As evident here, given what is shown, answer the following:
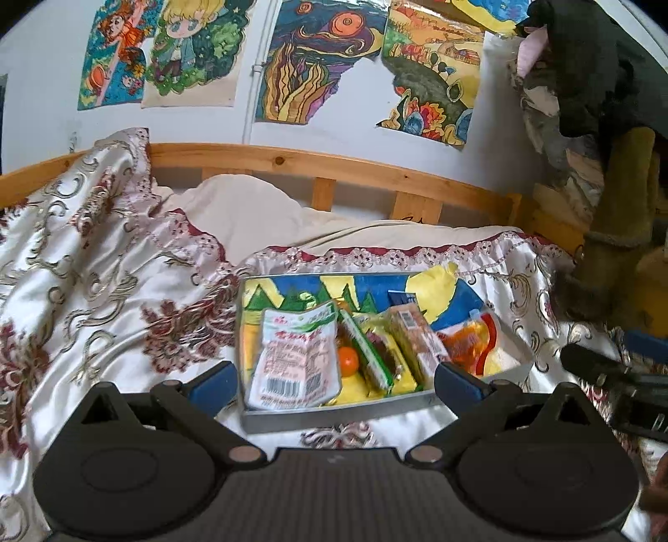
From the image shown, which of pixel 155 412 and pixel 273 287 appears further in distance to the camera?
pixel 273 287

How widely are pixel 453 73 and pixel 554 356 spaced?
66.6 centimetres

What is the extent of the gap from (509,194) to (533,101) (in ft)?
0.873

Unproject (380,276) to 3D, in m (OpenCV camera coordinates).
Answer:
(0.071, -0.022, 0.498)

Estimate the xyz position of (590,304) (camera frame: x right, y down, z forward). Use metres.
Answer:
(0.404, 0.023, 0.370)

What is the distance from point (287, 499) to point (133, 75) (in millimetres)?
893

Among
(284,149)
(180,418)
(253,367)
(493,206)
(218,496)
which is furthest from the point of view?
(493,206)

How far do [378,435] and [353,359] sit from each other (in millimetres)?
87

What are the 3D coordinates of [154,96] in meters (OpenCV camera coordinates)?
(-0.447, -0.474, 0.550)

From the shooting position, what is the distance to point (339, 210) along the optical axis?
0.690 meters

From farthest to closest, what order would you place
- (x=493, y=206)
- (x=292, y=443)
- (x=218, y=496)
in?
(x=493, y=206)
(x=292, y=443)
(x=218, y=496)

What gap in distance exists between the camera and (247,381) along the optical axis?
0.281 metres

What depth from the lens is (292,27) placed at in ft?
1.683

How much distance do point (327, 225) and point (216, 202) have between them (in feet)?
0.733

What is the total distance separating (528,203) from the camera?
666mm

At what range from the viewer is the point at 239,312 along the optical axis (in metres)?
0.369

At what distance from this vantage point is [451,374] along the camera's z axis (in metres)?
0.119

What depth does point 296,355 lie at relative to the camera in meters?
0.314

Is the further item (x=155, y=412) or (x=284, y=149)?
(x=284, y=149)

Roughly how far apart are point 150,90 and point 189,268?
52.3 cm

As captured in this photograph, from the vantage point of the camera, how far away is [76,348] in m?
0.229

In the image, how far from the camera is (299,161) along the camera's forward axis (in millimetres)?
622
